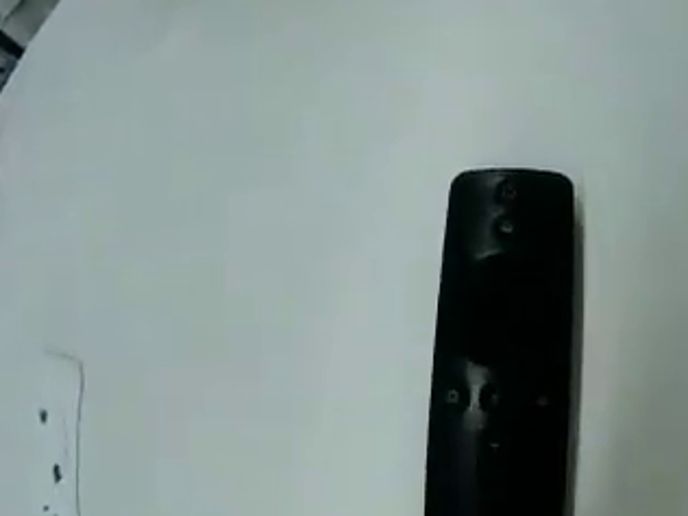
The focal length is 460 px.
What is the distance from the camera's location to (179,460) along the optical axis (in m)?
0.169

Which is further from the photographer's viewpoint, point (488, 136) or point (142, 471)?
point (142, 471)

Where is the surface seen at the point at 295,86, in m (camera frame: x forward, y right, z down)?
(0.206, -0.027, -0.080)

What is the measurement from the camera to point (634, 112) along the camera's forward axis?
135mm

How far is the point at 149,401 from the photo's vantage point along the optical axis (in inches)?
7.30

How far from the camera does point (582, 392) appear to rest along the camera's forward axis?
0.114 m

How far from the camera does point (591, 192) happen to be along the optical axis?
0.132 metres

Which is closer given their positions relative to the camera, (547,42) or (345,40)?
(547,42)

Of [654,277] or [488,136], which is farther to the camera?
[488,136]

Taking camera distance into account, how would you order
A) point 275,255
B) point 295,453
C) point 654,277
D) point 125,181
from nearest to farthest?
point 654,277
point 295,453
point 275,255
point 125,181

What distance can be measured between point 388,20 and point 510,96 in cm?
8.0

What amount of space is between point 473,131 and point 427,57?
4.7 centimetres

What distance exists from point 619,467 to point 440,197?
0.343 ft

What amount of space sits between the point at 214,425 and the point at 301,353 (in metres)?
0.048

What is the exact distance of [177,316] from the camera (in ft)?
0.624

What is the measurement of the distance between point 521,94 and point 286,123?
0.100 metres

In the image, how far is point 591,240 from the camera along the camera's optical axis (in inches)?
5.02

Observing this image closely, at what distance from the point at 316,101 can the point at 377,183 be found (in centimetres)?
5.7

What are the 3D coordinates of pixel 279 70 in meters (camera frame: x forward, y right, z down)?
(0.215, -0.037, -0.092)

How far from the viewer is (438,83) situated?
17.2 centimetres

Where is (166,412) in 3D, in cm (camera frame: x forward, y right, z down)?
(17.9, -7.9, 6.0)

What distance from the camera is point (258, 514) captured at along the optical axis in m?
0.147

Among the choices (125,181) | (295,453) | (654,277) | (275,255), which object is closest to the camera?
(654,277)
